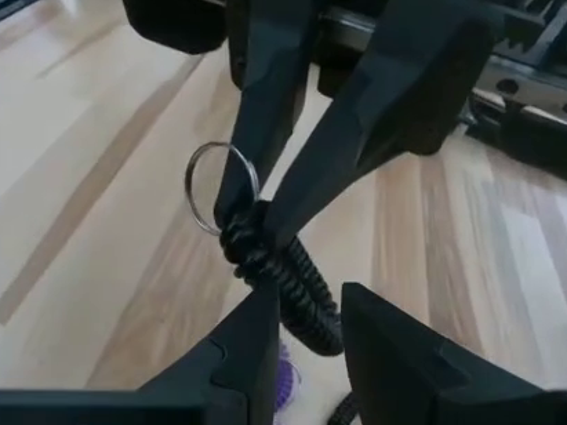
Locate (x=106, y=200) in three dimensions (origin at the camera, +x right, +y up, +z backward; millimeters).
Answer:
(-104, 7, -260)

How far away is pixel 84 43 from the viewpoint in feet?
1.16

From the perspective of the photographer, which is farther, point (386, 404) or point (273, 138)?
point (273, 138)

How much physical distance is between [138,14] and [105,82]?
17.4 cm

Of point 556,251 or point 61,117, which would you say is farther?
point 556,251

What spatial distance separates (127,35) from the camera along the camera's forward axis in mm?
383

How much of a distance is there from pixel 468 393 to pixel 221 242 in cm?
6.8

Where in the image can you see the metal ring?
(254, 174)

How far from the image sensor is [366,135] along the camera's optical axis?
0.386 ft

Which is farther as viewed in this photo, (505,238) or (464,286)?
(505,238)

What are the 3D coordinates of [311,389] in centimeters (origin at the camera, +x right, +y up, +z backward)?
(1.4, -9.2, -23.0)

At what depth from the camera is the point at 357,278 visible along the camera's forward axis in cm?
29.4

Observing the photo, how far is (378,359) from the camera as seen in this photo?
0.08 meters

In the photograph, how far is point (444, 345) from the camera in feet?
0.24

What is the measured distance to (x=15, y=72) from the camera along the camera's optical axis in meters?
0.30

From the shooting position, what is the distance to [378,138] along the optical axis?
0.12 m

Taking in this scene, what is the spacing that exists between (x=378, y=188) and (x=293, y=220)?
272 millimetres

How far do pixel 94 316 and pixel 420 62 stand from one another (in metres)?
0.18
